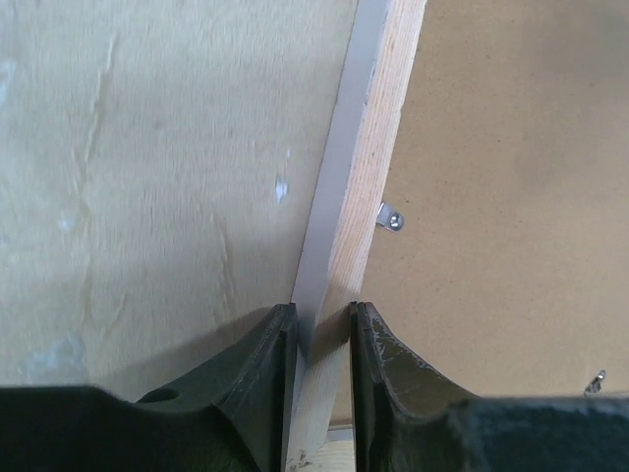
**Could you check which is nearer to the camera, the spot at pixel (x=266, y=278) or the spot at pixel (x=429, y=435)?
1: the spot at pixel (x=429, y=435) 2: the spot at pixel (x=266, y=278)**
1: the spot at pixel (x=429, y=435)

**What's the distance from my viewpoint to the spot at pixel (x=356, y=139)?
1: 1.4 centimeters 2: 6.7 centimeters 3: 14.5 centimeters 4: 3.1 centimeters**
3: 14.5 centimeters

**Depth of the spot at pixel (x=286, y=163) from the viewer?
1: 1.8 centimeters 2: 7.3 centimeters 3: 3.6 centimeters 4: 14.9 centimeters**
4: 14.9 centimeters

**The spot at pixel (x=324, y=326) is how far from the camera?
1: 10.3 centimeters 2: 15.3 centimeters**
2: 15.3 centimeters

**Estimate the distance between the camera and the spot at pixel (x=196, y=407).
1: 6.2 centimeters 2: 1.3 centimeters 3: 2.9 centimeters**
1: 6.2 centimeters

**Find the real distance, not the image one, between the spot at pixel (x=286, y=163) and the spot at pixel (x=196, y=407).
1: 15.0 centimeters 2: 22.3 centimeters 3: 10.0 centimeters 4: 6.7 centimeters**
3: 10.0 centimeters

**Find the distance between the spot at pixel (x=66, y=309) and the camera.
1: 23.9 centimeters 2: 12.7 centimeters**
2: 12.7 centimeters

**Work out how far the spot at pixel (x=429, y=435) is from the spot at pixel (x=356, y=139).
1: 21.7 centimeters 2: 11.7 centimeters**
2: 11.7 centimeters

